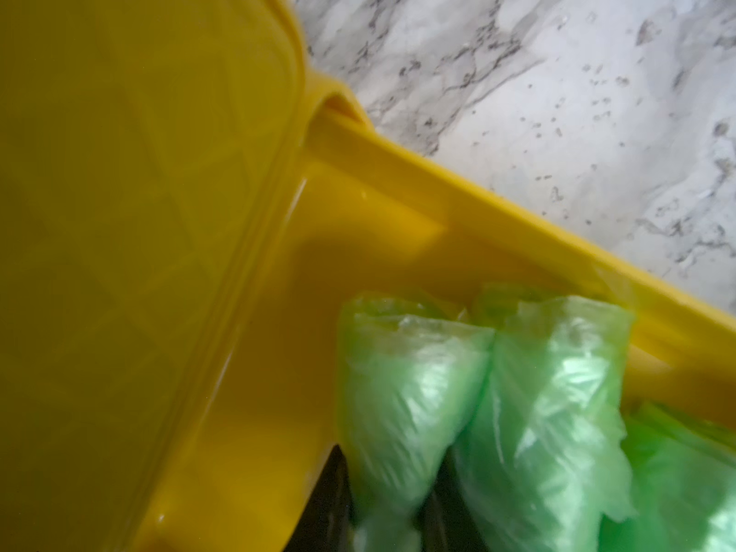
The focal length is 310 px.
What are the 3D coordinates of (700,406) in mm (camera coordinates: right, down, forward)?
(103, 38, 91)

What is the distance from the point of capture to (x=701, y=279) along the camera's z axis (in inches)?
3.68

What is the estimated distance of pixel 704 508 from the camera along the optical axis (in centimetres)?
6.6

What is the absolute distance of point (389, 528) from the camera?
7.2cm

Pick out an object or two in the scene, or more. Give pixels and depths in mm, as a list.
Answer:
- green roll (392,406): 70 mm

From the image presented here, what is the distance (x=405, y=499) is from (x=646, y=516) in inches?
2.37

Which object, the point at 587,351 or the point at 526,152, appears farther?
the point at 526,152

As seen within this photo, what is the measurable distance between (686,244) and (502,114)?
0.233 feet

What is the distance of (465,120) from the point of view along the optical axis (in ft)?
0.373

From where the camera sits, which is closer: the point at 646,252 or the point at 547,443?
the point at 547,443

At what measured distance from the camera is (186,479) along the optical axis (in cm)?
14.3

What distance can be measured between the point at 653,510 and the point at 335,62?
0.551 feet

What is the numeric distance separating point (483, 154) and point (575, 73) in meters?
0.037

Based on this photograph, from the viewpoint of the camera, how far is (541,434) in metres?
0.068

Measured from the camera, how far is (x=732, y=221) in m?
0.091

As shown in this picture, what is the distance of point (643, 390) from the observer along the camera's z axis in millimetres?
94

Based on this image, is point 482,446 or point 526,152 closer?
point 482,446

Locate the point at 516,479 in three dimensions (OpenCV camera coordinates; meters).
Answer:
(0.033, 0.043, 0.068)
